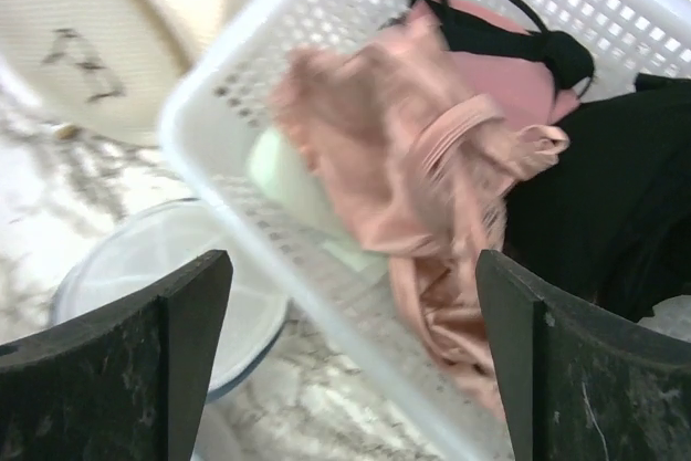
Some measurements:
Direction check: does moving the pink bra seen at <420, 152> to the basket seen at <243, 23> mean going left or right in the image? left
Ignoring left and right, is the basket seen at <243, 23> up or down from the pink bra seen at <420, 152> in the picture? up
